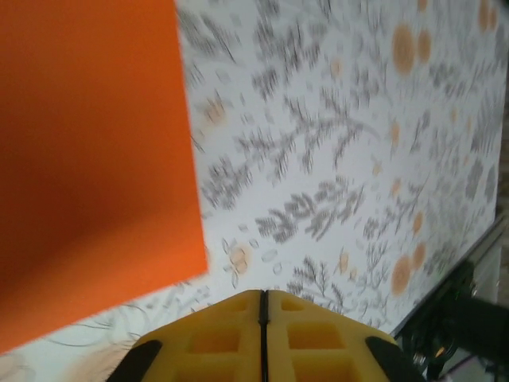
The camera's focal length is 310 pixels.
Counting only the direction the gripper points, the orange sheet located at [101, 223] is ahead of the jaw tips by 3 cm.
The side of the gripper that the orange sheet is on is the left.
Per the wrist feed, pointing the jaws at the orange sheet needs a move up.
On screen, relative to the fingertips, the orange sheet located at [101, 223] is higher.
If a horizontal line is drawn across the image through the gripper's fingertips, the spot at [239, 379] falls below it.
